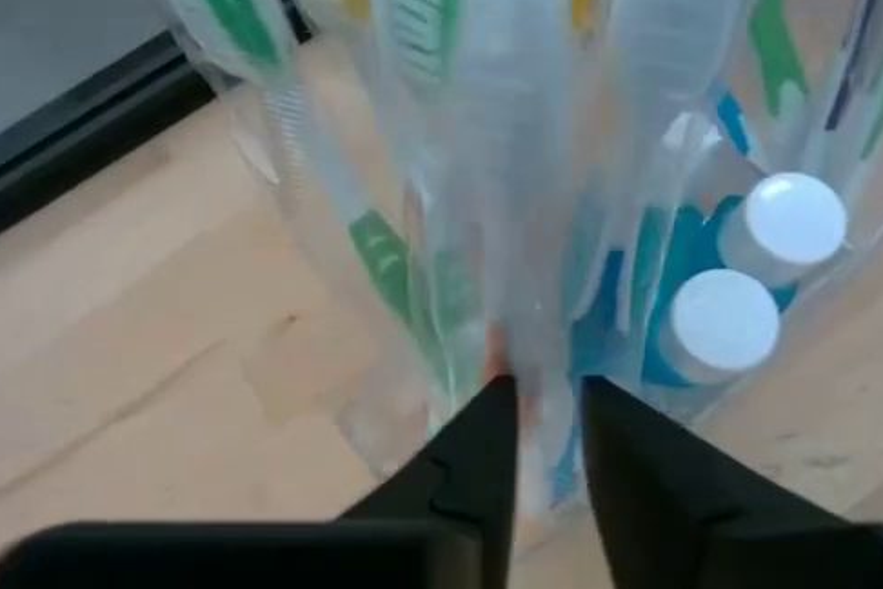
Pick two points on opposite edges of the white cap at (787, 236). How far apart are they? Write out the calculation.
Physical size ≈ 2.1 cm
Edge pixels: (748, 197), (816, 265)
Size in pixels = √((816 − 748)² + (265 − 197)²) = 96 px
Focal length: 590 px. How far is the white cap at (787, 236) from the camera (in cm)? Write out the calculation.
Depth = focal length × physical size ÷ size in pixels = 590 × 2.1 ÷ 96 = 12.9 cm
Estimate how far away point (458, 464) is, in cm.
7.1
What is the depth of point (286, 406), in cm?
23.0
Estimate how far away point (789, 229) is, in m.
0.128
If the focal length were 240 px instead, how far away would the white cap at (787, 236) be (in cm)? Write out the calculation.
Depth = focal length × physical size ÷ size in pixels = 240 × 2.1 ÷ 96 = 5.2 cm
